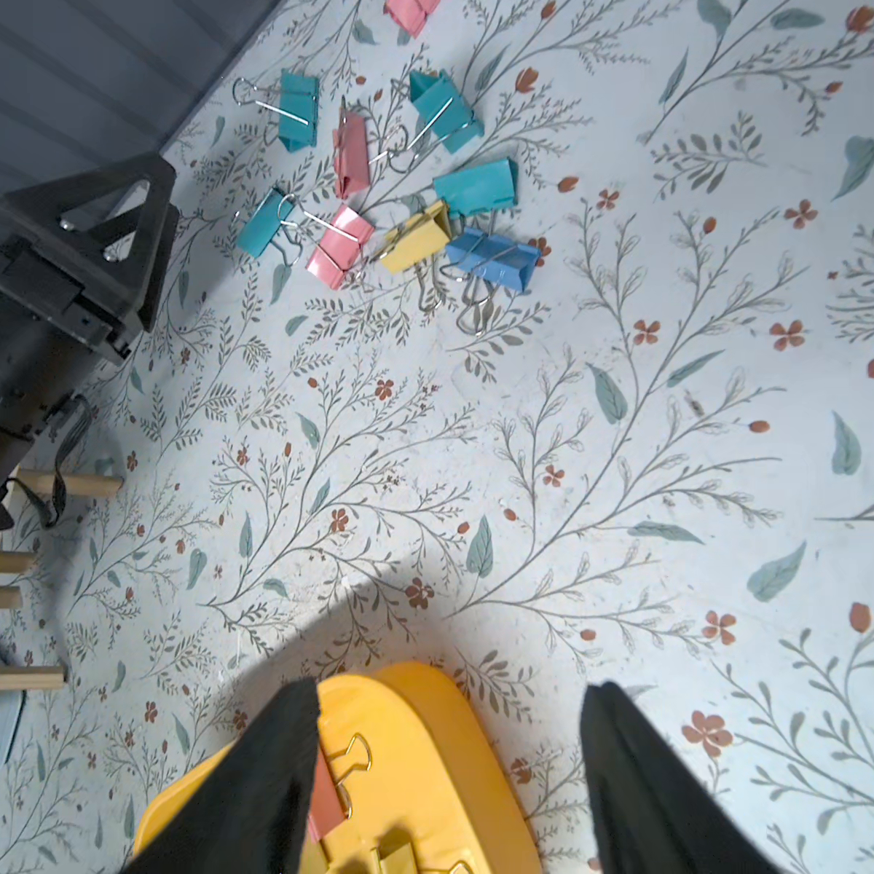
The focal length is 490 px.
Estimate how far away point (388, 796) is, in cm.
29.9
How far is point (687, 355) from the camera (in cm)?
25.2
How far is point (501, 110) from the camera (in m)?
0.315
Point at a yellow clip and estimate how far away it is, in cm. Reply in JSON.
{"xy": [414, 241], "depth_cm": 31.0}
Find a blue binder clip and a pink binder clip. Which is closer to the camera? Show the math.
Blue binder clip: at (478, 189), depth ≈ 30.3 cm
Pink binder clip: at (337, 253), depth ≈ 34.9 cm
Depths: 30.3 < 34.9
Closer to the camera: blue binder clip
